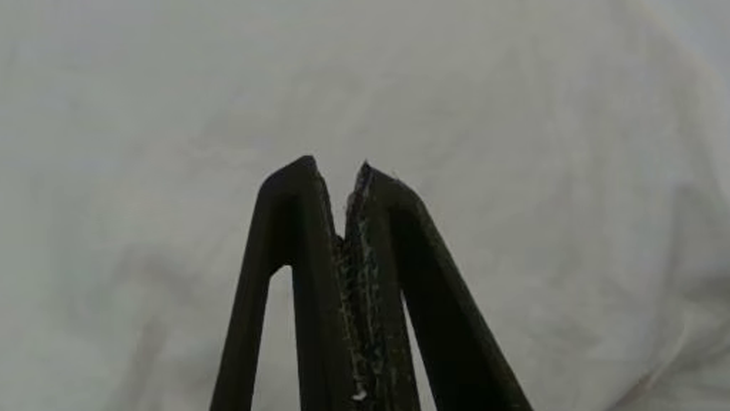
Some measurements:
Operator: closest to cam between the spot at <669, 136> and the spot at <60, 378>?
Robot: the spot at <60, 378>
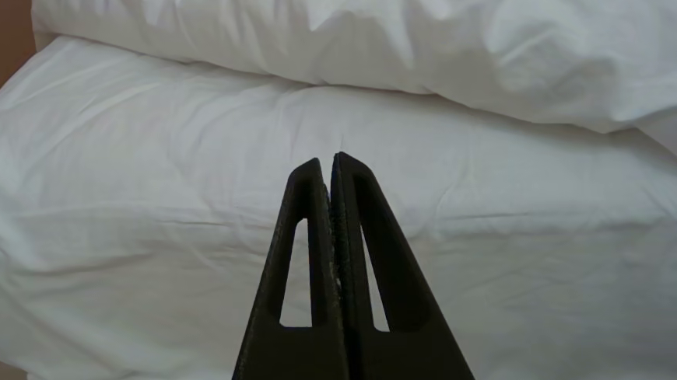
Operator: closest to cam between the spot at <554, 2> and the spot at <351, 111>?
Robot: the spot at <554, 2>
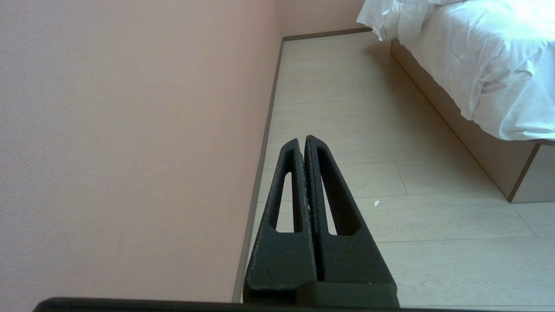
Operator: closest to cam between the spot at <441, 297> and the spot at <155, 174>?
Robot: the spot at <155, 174>
